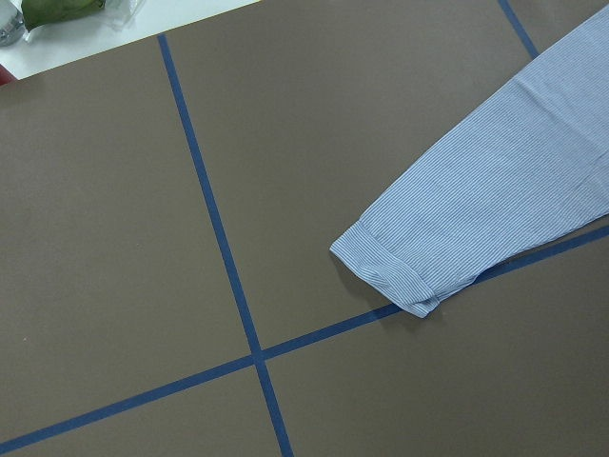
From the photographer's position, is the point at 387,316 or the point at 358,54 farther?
the point at 358,54

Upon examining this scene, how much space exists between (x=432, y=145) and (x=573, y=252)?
17.9cm

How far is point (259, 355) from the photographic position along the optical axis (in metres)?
0.431

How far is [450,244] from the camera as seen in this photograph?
0.451 m

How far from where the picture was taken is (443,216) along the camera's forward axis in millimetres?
458

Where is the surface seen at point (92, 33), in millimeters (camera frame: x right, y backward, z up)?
(-314, -653, 292)

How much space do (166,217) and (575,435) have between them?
44.8 centimetres

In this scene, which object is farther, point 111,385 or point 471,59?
point 471,59

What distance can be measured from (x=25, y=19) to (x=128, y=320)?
0.507 m

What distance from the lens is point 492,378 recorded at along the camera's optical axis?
1.365 feet

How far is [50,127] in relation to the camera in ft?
1.669

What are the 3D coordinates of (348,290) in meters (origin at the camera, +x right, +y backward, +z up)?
(0.044, -0.445, -0.060)

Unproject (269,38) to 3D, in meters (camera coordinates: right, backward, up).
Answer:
(-0.042, -0.527, 0.229)

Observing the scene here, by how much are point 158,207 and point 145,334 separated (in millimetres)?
134

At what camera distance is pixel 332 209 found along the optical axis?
46.8cm

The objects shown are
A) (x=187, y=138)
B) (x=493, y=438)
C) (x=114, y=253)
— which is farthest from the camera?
(x=187, y=138)

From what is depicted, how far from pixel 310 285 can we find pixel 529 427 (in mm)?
240

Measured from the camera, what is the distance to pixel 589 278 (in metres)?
0.436

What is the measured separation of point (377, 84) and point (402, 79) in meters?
0.029

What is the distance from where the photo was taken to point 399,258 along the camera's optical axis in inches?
17.47

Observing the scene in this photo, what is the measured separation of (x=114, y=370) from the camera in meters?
0.433

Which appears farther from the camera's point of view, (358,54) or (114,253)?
(358,54)

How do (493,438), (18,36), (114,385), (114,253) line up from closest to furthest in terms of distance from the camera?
(493,438), (114,385), (114,253), (18,36)
